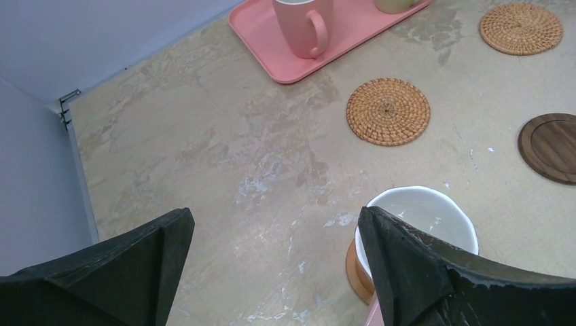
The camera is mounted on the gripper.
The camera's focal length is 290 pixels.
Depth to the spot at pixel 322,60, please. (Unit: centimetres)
approximately 44.5 cm

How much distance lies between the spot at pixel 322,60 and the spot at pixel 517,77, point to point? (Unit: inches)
approximately 10.3 in

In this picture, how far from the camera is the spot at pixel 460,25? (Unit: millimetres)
approximately 432 mm

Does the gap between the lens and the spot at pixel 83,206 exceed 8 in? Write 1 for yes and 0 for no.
1

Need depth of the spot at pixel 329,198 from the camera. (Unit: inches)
approximately 14.0 in

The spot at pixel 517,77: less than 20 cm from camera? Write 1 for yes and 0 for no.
0

